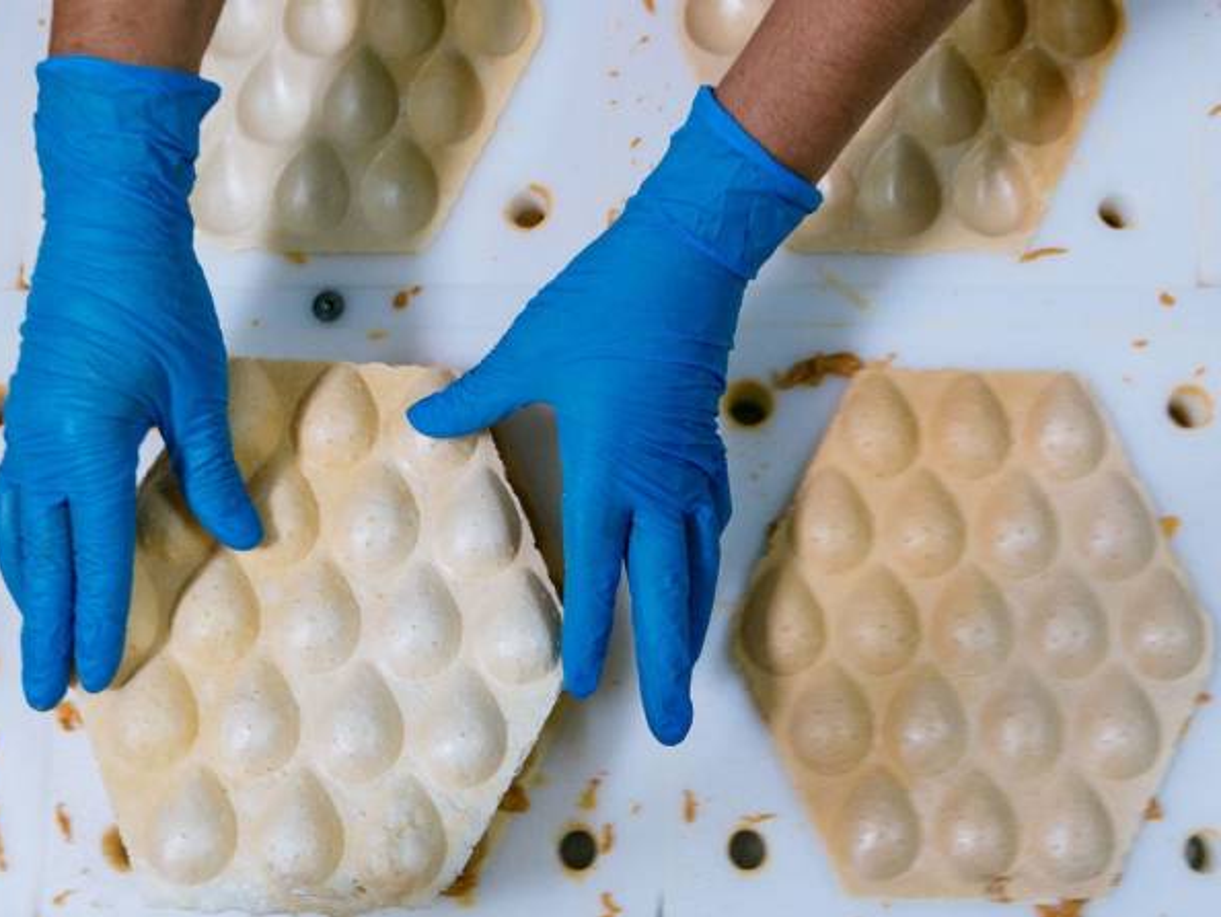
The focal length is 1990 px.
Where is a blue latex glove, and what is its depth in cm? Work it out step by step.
Location: (644, 397)
Opposite edges: (588, 693), (706, 89)
Size in pixels = sqrt((706 - 588)^2 + (693 - 89)^2) = 615 px
Real size: about 22.6 cm
Distance from the camera = focal length * real size / size in pixels = 1990 * 22.6 / 615 = 73.1 cm
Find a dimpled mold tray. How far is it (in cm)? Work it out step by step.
Location: (327, 656)
Opposite edges: (249, 911), (414, 369)
Size in pixels = sqrt((414 - 249)^2 + (911 - 369)^2) = 567 px
Real size: about 21.1 cm
Distance from the camera = focal length * real size / size in pixels = 1990 * 21.1 / 567 = 74.1 cm
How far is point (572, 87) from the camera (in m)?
0.824
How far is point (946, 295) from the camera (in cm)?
80.6
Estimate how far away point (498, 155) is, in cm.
82.0
